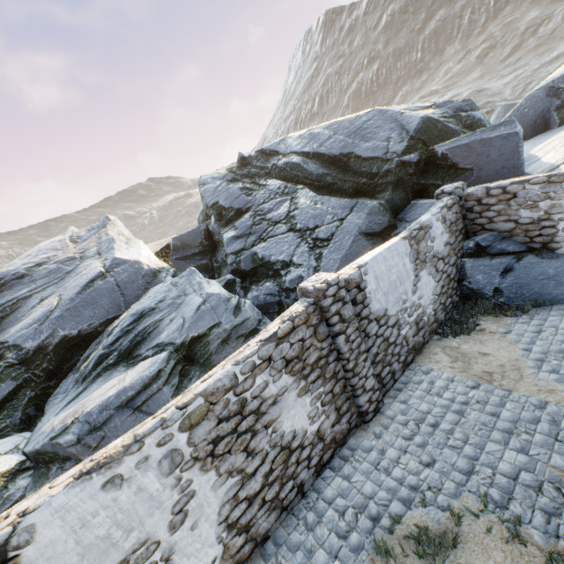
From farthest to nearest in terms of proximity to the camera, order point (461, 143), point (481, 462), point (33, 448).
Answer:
point (461, 143) > point (33, 448) > point (481, 462)

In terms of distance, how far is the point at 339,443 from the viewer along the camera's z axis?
5.62 meters

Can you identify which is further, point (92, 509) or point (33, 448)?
point (33, 448)

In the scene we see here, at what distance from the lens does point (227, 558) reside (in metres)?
4.23

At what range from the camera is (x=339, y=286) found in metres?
5.23

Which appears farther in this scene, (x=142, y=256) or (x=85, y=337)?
(x=142, y=256)

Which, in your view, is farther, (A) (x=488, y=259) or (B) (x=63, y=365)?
(B) (x=63, y=365)

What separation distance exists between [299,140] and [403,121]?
4.70 meters

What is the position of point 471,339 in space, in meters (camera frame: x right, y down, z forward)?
(4.71, 1.43, 7.00)

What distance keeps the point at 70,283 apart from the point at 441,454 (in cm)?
1410

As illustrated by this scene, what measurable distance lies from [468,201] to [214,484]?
9.17 meters

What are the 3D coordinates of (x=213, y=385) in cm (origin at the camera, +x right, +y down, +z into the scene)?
(-98, 148, 404)

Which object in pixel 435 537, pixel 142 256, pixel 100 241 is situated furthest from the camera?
pixel 100 241

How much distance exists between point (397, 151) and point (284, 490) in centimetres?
1128

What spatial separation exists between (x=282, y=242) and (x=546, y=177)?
7.33 m

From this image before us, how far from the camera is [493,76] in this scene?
126 feet

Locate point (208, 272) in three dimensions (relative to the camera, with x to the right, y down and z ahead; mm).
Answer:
(-4216, -530, 16156)

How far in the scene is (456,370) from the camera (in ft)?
20.7

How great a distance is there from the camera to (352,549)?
13.5 ft

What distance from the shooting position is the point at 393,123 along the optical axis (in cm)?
1189

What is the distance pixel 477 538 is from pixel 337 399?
257cm

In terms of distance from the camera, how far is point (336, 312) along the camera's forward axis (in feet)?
17.1

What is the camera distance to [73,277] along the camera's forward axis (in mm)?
12398
